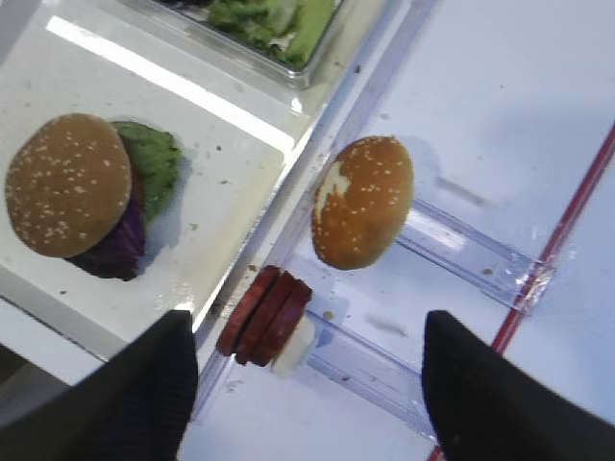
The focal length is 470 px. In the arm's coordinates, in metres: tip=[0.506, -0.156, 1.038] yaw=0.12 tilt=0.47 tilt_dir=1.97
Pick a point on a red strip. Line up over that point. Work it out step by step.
Red strip: pixel (567, 223)
Spot straight below the gripper: (349, 283)
Gap right in the image ≈ 0.156 m
Gap up in the image ≈ 0.046 m
Image right, in the arm's axes = (cos(yaw), sin(yaw)) = (cos(0.12), sin(0.12)) = (0.993, 0.120)
Image up, in the arm's axes = (-sin(yaw), cos(yaw)) = (-0.120, 0.993)
Move = gap right × image right + gap up × image up = 0.156 × (0.993, 0.120) + 0.046 × (-0.120, 0.993) = (0.149, 0.064) m
Goal = tip + move = (0.506, -0.156) + (0.149, 0.064) = (0.655, -0.092) m
Length of the move = √(0.149² + 0.064²) = 0.162 m
Lined up to begin with (within 0.02 m)? 0.162 ≥ 0.02, so no
